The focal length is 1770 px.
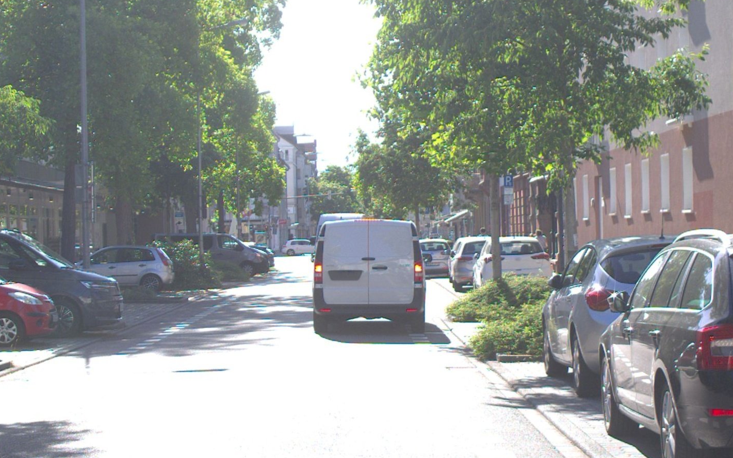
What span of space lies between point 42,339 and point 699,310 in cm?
2022

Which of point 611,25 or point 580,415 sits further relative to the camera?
point 611,25

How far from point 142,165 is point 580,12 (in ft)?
111

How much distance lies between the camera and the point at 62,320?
28.0 metres

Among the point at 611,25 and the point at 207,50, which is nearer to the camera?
the point at 611,25

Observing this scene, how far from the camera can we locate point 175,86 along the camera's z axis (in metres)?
52.2

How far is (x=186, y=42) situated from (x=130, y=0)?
21.3 feet

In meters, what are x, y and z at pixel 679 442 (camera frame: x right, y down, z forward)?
(1.88, 1.28, 10.66)

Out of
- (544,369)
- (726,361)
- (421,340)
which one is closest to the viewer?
(726,361)

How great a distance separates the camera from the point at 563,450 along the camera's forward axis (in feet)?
41.5

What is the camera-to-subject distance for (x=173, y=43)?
156ft

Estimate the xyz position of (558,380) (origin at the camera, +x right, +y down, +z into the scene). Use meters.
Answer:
(2.03, 1.60, 18.77)

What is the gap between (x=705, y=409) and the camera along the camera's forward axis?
382 inches

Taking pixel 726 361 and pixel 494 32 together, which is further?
pixel 494 32

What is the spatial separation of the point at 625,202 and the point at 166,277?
547 inches

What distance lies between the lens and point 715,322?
32.3 ft

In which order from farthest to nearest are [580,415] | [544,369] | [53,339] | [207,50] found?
[207,50] → [53,339] → [544,369] → [580,415]

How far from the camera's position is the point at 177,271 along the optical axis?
53372 millimetres

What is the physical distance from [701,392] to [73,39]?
37239 mm

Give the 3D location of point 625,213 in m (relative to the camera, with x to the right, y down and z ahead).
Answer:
(7.44, -0.45, 50.96)

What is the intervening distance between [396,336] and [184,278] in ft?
84.8

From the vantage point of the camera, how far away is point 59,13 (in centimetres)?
4745

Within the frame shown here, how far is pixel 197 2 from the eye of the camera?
2085 inches
